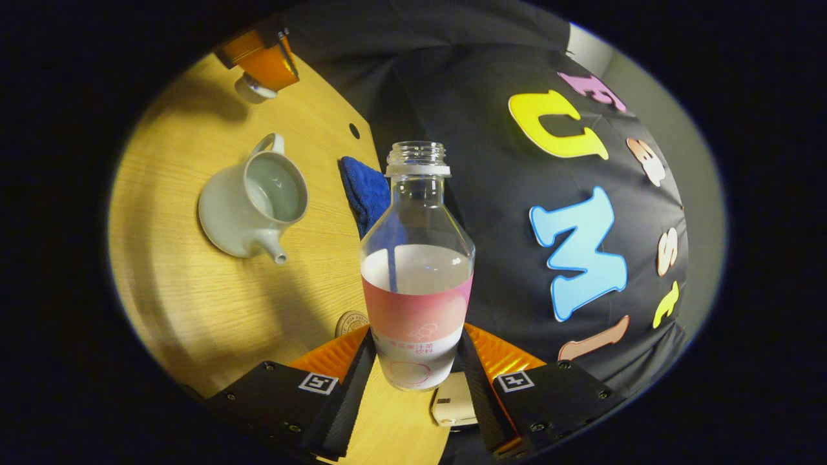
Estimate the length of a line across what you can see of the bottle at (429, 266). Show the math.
Physical size ≈ 5.4 cm
Opposite edges: (361, 266), (473, 266)
Apparent size = 473 − 361 = 112 px
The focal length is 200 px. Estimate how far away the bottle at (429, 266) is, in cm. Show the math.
Depth = focal length × physical size / apparent size = 200 × 5.4 / 112 = 9.6 cm
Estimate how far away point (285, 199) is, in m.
0.139
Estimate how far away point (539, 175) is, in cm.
46.1
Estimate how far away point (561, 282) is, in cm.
43.3
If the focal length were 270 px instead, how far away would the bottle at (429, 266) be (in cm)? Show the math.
Depth = focal length × physical size / apparent size = 270 × 5.4 / 112 = 13.0 cm
